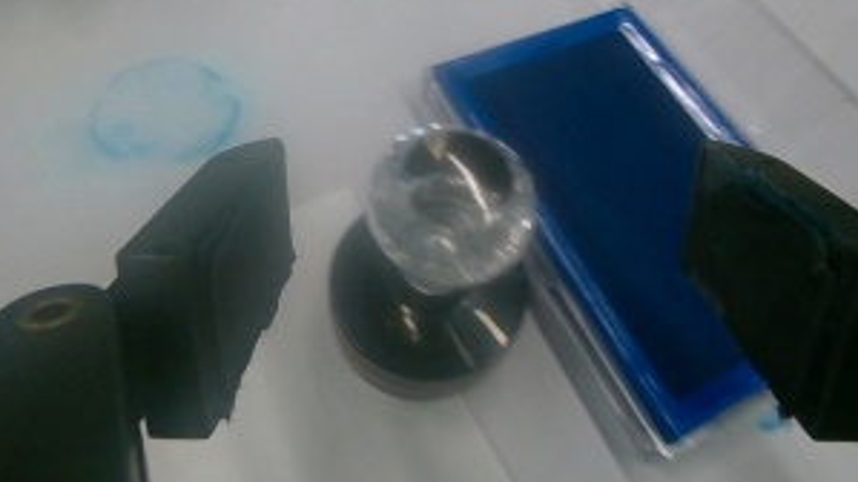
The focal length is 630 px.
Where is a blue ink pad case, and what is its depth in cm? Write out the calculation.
Location: (581, 93)
Opposite edges: (552, 31), (720, 415)
Apparent size = sqrt((720 - 552)^2 + (415 - 31)^2) = 419 px
Physical size: about 13.4 cm
Depth = focal length * physical size / apparent size = 630 * 13.4 / 419 = 20.1 cm
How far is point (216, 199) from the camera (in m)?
0.080
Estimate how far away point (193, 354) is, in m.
0.070
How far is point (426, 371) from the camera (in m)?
0.155
